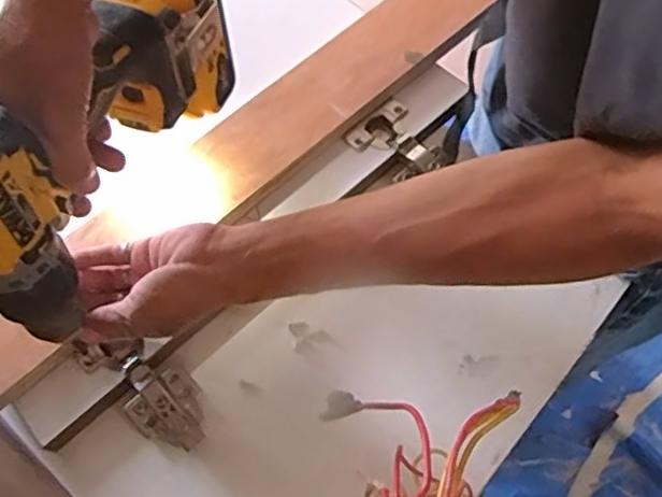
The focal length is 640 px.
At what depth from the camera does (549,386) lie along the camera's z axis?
0.482m

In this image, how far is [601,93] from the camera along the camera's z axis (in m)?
0.276

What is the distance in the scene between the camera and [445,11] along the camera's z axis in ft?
2.017

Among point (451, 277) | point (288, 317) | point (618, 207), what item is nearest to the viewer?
point (618, 207)

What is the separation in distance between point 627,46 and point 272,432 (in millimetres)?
366

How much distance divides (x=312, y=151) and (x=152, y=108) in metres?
0.152

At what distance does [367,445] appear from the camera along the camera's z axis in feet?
1.557

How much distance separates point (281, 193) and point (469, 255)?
235mm

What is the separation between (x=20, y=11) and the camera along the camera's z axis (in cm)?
32.3

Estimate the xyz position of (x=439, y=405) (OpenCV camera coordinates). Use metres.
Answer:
(0.081, 0.117, 0.483)

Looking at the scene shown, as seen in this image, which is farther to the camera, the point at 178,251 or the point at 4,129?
the point at 178,251

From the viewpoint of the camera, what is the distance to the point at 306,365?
0.503 metres

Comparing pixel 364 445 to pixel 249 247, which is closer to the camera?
pixel 249 247

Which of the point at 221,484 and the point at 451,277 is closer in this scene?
the point at 451,277

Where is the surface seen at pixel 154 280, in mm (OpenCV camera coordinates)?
(-119, 21, 434)

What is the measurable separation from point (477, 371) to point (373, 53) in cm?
30.1

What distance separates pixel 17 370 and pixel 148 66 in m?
0.250

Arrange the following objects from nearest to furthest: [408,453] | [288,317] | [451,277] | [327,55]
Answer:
[451,277] < [408,453] < [288,317] < [327,55]

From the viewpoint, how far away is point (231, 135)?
55.6 cm

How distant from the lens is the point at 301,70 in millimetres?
589

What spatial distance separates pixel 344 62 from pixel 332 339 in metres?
0.255

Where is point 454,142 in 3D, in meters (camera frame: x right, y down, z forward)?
(0.103, -0.089, 0.540)

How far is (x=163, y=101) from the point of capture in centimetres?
44.8
